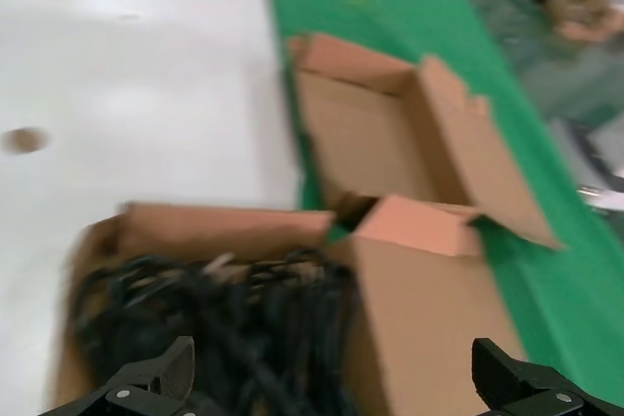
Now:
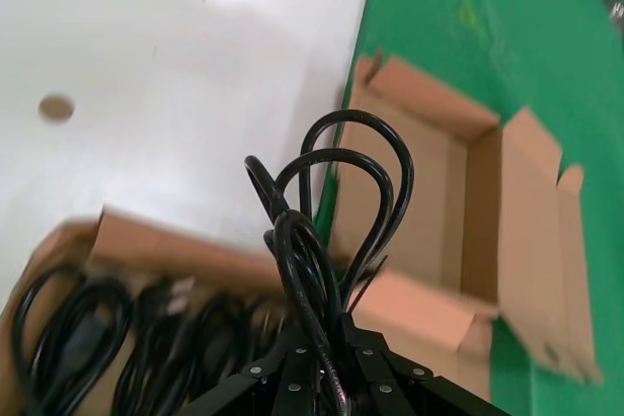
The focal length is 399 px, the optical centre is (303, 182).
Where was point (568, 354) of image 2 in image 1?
[538, 234]
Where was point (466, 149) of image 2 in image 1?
[399, 98]
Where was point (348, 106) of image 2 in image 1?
[295, 80]
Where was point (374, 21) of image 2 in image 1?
[282, 14]
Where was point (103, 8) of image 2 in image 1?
[31, 44]
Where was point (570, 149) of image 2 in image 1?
[472, 83]
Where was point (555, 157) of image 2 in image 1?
[463, 89]
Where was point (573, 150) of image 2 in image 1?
[472, 83]
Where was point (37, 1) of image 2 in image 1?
out of view
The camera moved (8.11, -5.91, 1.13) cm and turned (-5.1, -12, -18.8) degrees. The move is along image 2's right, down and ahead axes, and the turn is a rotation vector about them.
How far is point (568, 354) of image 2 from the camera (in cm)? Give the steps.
Same point in image 1: (538, 234)
Lens distortion: small
Without the rotation = (538, 234) rotated by (5.1, 12, 18.8) degrees = (631, 302)
Disparity in x = 631 − 568 = 63 px
Pixels from centre = 631 − 303 = 328 px
Depth = (focal length × move right − pixels from centre × move ahead) / disparity = (399 × 8.11 − 328 × 1.13) / 63 = (3235.89 − 370.64) / 63 = 2865.25 / 63 = 45.5 cm
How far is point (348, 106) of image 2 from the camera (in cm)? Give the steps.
Same point in image 1: (295, 80)
Lens distortion: small
Without the rotation = (295, 80) rotated by (5.1, 12, 18.8) degrees = (421, 55)
Disparity in x = 421 − 348 = 73 px
Pixels from centre = 421 − 303 = 118 px
Depth = (focal length × move right − pixels from centre × move ahead) / disparity = (399 × 8.11 − 118 × 1.13) / 73 = (3235.89 − 133.34) / 73 = 3102.55 / 73 = 42.5 cm
